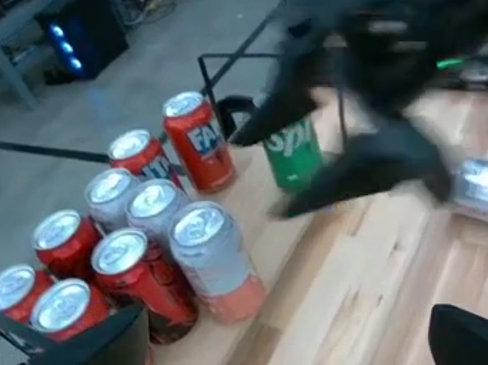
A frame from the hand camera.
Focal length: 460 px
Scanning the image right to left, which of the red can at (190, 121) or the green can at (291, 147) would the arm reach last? the red can
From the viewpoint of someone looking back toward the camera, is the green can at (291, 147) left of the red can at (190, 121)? yes
